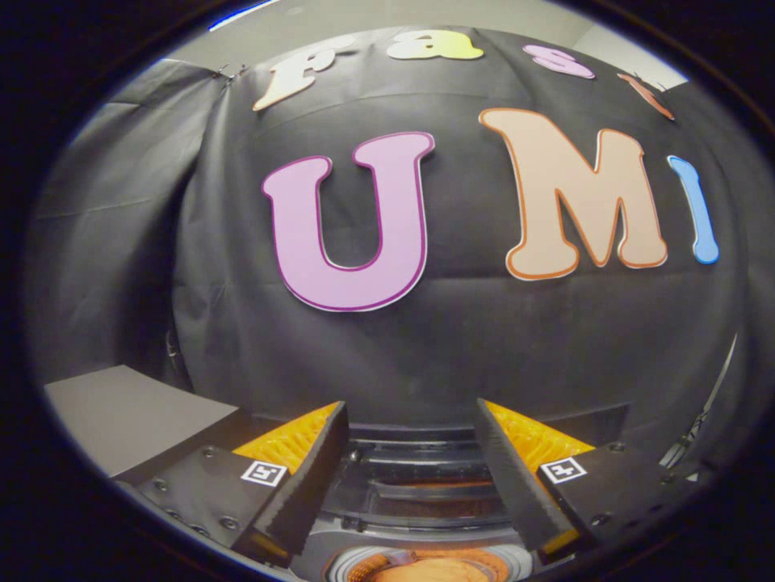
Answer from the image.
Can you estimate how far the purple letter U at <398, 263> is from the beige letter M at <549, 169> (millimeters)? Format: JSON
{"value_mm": 263}
